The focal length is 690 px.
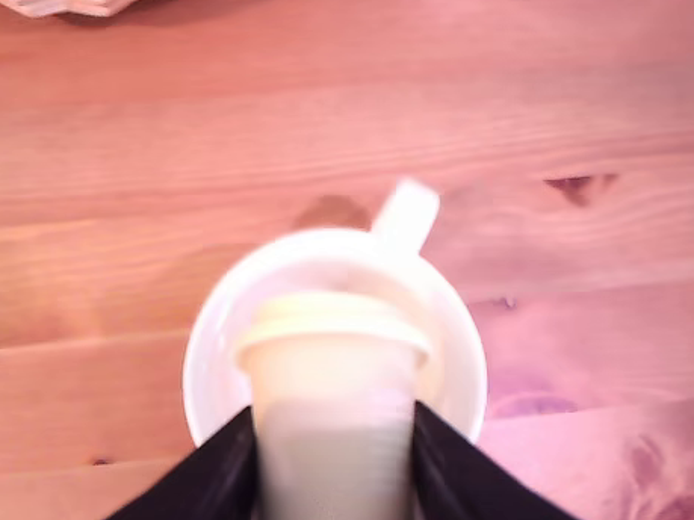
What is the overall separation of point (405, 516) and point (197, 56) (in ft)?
0.735

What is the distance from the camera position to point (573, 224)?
0.940ft

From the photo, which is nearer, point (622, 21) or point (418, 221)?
point (418, 221)

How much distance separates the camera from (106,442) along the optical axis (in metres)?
0.254

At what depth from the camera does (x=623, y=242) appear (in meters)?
0.287

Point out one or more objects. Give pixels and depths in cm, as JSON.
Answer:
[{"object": "mug", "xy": [212, 342], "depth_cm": 19.0}, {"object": "cream capsule", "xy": [330, 428], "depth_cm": 10.7}]

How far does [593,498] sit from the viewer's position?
10.66 inches

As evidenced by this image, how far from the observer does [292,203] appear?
0.276 metres

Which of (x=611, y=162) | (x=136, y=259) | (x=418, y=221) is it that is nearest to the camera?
(x=418, y=221)

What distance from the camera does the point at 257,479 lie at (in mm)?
115

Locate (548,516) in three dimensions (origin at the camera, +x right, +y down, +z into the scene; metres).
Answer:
(0.025, 0.033, 0.089)

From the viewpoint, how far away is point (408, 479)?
0.370ft

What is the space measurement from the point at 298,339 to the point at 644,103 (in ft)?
0.792

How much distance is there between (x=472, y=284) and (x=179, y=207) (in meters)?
0.121

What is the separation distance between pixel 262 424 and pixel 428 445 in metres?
0.027

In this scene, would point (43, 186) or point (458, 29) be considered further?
point (458, 29)

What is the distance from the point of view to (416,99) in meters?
0.288

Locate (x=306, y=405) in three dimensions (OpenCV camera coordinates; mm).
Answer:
(-6, 23, 108)
